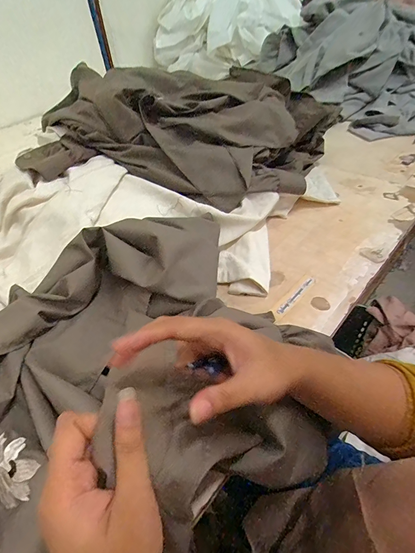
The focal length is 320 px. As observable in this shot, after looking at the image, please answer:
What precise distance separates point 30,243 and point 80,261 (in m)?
0.118

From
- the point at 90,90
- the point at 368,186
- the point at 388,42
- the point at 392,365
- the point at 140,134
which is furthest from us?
the point at 388,42

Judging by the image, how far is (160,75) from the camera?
1.984 ft

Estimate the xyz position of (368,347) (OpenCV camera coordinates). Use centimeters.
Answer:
(48.2, 21.4, 94.9)

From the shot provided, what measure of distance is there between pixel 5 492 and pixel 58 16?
1313 millimetres

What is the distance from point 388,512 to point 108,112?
0.637 meters

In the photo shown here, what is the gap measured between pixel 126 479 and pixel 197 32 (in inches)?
61.14

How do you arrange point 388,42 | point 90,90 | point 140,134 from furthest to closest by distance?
1. point 388,42
2. point 90,90
3. point 140,134

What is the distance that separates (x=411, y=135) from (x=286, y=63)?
1.846 feet

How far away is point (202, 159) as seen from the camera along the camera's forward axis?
1.844 ft

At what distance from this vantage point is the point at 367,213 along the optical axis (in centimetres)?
60.3

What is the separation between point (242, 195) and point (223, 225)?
7.4 cm

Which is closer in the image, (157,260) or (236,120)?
(157,260)

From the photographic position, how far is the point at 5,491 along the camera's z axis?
27.1cm

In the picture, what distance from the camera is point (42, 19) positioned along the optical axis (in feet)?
3.299

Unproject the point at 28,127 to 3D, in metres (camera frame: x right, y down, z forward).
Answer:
(-0.592, -0.492, 1.052)

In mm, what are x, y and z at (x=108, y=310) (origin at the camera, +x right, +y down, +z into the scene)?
(-132, 45, 421)

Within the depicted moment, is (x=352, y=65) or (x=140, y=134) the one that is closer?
(x=140, y=134)

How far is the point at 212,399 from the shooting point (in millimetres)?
211

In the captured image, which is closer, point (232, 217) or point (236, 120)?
point (232, 217)

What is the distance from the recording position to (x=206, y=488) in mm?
312

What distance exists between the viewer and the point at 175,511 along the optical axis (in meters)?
0.214

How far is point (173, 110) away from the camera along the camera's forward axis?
1.884 ft
